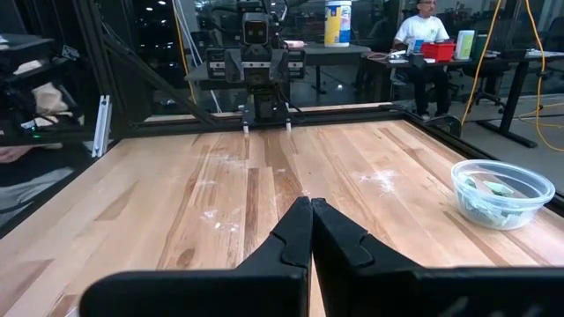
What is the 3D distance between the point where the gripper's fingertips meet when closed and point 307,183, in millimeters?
367

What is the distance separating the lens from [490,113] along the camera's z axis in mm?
3216

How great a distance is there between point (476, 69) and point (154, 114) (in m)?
2.556

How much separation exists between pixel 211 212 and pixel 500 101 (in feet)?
12.452

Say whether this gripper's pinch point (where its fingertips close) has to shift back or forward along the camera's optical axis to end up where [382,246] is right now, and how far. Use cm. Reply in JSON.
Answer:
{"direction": "back", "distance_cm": 4.2}

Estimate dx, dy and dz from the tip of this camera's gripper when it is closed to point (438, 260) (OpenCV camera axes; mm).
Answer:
(155, 92, 201)

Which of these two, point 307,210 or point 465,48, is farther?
point 465,48

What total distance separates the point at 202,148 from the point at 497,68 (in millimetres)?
2871

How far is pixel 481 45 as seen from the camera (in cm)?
223.5

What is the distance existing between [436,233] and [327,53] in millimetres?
1017

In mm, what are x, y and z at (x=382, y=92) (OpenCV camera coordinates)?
(852, -605, 2562)

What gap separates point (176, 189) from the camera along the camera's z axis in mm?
473

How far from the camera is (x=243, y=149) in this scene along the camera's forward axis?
0.618 metres

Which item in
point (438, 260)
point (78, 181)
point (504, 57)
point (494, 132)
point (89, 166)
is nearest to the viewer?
point (438, 260)

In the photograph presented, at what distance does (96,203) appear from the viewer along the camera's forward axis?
17.27 inches

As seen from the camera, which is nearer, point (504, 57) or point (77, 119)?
point (77, 119)

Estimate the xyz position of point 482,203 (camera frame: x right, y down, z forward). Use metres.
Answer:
(0.233, 0.053, 0.338)

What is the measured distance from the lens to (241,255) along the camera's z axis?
12.91 inches

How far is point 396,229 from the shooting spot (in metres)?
0.359

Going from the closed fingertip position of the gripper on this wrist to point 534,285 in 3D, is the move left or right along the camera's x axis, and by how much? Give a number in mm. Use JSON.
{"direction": "right", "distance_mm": 20}

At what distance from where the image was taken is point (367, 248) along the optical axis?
6.6 cm

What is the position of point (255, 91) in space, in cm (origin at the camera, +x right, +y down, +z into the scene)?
(-7.9, -16.8, 70.4)

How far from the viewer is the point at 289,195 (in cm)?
44.3

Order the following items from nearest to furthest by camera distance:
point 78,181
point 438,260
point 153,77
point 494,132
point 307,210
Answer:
point 307,210 < point 438,260 < point 78,181 < point 153,77 < point 494,132

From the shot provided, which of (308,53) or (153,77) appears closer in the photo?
(153,77)

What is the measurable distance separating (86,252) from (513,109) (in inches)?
137.39

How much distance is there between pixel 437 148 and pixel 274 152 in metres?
0.333
